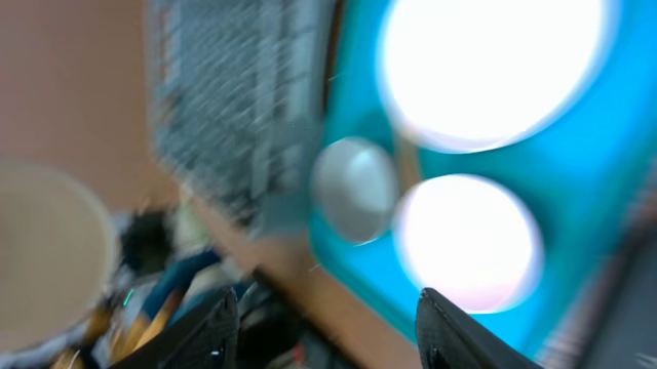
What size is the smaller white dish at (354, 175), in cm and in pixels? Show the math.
Real size: about 11.9 cm
Edges: (334, 142), (380, 234)
Size in the image = sqrt((380 - 334)^2 + (234 - 142)^2) = 103 px
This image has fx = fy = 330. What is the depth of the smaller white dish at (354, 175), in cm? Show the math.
Distance = focal length * real size / size in the image = 330 * 11.9 / 103 = 38.1 cm
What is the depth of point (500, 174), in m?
0.29
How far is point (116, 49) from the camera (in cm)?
69.4
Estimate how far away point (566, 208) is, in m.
0.26
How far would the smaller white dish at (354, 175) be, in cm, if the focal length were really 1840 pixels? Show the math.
Distance = focal length * real size / size in the image = 1840 * 11.9 / 103 = 212.6 cm
